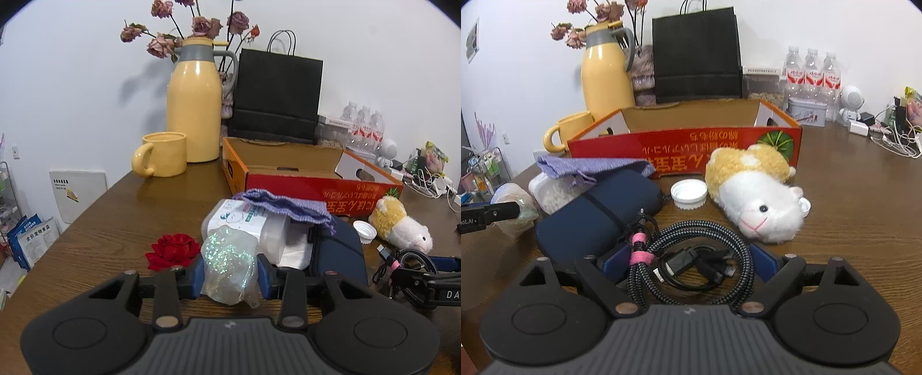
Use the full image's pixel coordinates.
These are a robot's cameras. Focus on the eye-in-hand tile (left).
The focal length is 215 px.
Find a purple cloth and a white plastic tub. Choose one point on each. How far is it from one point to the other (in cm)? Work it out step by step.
Purple cloth: at (285, 206), depth ≈ 19.7 cm
White plastic tub: at (251, 222), depth ≈ 20.7 cm
Gap across the image ≈ 3.5 cm
Depth gap = 20.7 - 19.7 = 1.0 cm
Straight-line distance = √(gap across the image² + depth gap²) = √(3.5² + 1.0²) = 3.6 cm
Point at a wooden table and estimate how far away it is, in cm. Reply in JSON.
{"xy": [109, 225], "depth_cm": 26.4}
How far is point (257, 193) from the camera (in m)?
0.205
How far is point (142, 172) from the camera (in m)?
0.375
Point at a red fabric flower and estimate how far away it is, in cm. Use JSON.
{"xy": [171, 251], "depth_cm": 18.7}
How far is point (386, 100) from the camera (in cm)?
59.5
